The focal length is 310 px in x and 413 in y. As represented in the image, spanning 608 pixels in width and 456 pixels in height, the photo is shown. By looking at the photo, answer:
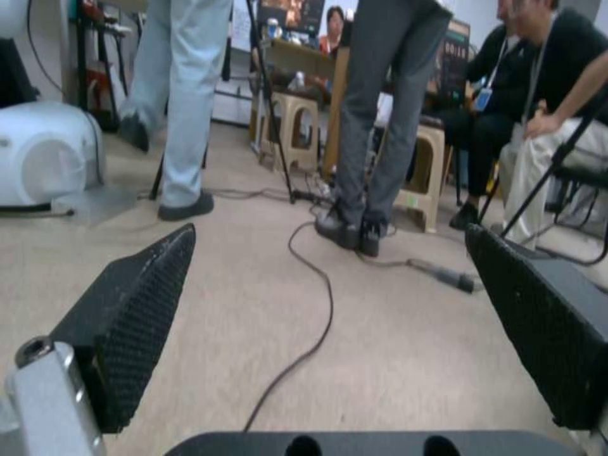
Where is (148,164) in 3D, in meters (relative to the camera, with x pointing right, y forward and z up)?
(-0.684, 1.341, 0.207)

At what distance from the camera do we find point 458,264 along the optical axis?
1114 millimetres

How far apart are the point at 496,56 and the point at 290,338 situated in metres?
1.50

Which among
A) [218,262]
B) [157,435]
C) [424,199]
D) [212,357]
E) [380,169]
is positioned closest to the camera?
[157,435]

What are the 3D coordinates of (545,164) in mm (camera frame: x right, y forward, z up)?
(871, 1103, 172)

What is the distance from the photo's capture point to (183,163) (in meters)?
0.93

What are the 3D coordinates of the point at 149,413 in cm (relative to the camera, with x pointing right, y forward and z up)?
(-21.6, 42.4, -19.4)

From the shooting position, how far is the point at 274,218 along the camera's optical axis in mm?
1138

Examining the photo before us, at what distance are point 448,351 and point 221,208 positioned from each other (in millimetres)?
795

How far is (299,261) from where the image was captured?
2.931ft

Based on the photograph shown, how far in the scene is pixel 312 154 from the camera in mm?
1709

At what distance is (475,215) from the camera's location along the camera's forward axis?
150.5 centimetres

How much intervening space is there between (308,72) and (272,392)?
1.59m

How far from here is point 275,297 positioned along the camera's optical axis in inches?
28.47

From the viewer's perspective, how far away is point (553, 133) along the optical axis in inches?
42.49

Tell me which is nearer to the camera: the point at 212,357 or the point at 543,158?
the point at 212,357

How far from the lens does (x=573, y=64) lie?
1.16 meters

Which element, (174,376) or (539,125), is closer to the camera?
(174,376)

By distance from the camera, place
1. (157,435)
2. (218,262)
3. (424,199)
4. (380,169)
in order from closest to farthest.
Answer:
(157,435) < (218,262) < (380,169) < (424,199)

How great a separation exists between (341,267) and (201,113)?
21.09 inches

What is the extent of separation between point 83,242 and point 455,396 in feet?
2.87

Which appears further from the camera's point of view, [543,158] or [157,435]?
[543,158]

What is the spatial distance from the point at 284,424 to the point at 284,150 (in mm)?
1280
